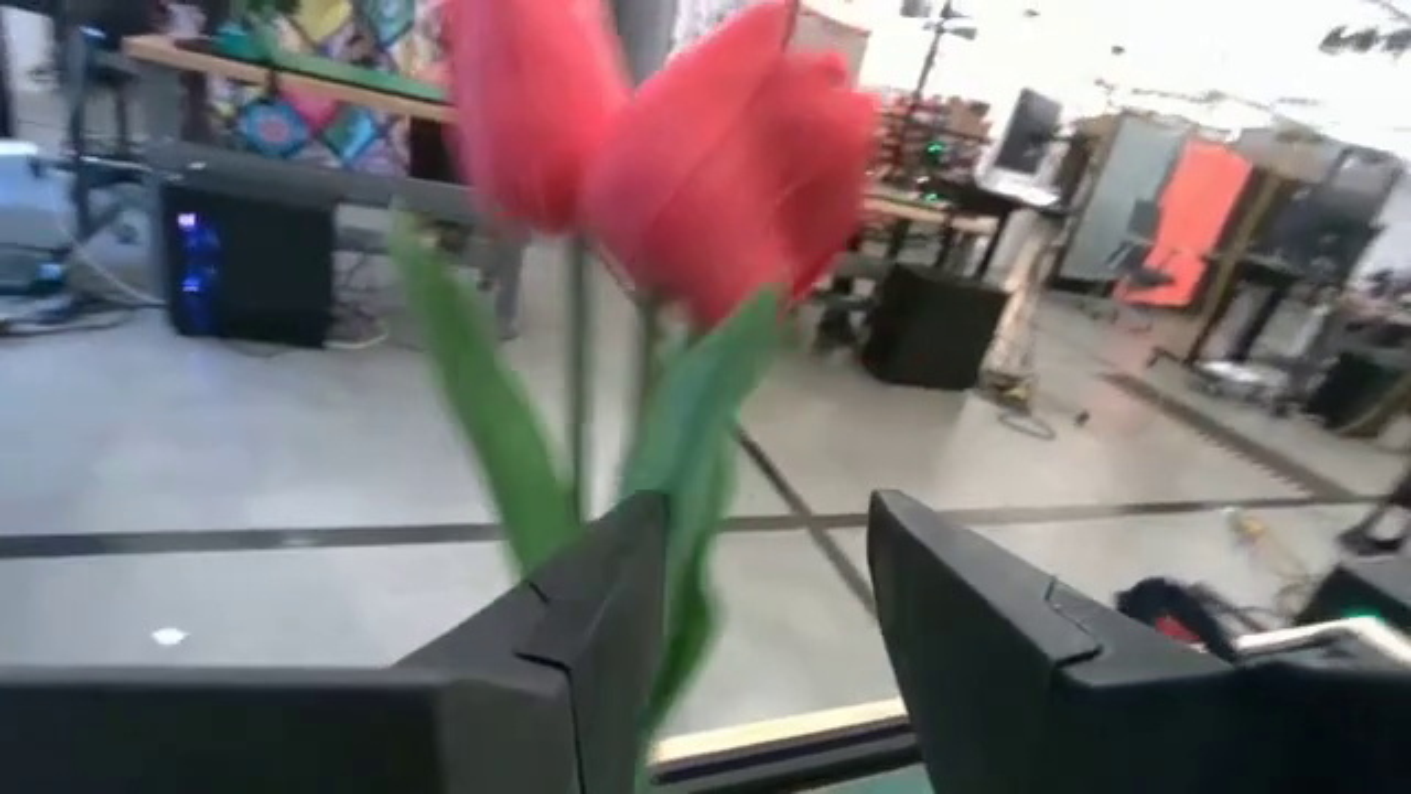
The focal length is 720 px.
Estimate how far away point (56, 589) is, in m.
1.370
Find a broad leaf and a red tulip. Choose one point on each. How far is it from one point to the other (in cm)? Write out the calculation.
Broad leaf: pixel (492, 409), depth ≈ 11.7 cm
Red tulip: pixel (536, 87), depth ≈ 10.6 cm
Gap in the image plane ≈ 4.9 cm
Depth gap = 11.7 - 10.6 = 1.1 cm
Straight-line distance = √(gap in the image plane² + depth gap²) = √(4.9² + 1.1²) = 5.0 cm
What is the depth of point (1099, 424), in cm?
389.5
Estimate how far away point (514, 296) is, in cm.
301.4
